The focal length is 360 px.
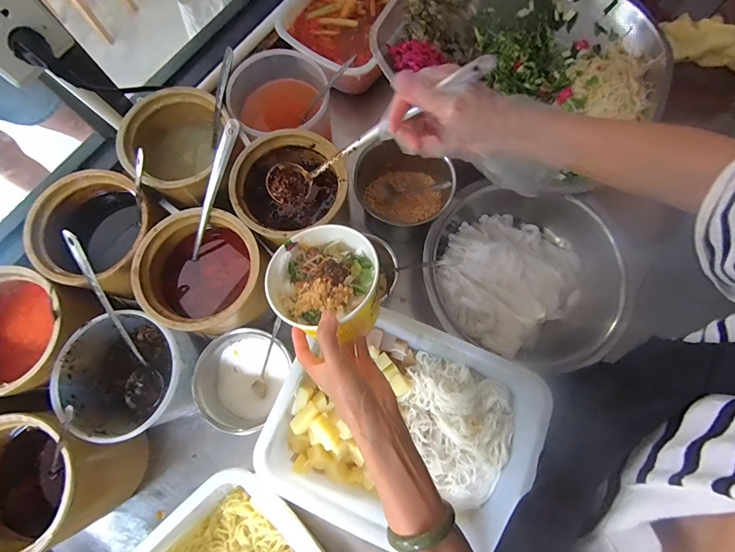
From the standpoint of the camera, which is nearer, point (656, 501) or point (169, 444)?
point (656, 501)

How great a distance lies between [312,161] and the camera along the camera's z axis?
0.571 metres

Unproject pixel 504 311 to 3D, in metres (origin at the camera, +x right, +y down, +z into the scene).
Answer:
(0.212, 0.054, 0.553)

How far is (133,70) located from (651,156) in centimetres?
264.5

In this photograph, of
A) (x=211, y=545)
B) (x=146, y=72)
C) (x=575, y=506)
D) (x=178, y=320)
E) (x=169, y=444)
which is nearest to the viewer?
(x=575, y=506)

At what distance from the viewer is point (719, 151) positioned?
32.2cm

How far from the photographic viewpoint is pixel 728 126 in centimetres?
76.4

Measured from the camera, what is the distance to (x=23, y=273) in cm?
46.3

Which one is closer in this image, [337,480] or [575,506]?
[575,506]

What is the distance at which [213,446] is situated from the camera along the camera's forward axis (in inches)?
22.40

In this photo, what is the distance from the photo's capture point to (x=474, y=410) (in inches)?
20.05

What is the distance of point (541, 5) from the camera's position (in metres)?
0.610

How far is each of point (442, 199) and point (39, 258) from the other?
0.583m

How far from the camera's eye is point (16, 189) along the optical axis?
1260 mm

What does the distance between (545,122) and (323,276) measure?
267 mm

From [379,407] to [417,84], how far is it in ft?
0.987

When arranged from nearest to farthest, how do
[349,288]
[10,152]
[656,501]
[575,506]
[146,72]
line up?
1. [656,501]
2. [575,506]
3. [349,288]
4. [10,152]
5. [146,72]

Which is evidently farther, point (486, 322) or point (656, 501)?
point (486, 322)

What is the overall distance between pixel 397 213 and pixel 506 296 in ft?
0.775

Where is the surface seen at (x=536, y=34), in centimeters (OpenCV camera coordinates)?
(29.0, -41.3, 60.9)

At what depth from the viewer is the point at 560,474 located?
25.9 centimetres

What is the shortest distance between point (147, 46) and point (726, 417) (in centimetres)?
274.6

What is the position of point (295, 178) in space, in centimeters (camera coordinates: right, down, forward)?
(-8.7, -11.8, 42.7)
